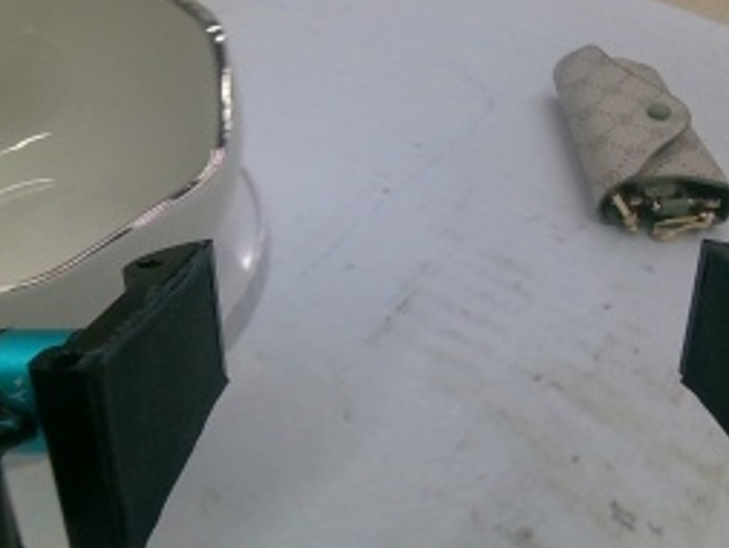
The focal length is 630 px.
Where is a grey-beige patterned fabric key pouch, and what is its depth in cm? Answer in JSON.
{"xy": [658, 183], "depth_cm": 26.9}
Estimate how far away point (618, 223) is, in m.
0.280
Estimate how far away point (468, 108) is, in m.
0.333
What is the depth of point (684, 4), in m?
0.496
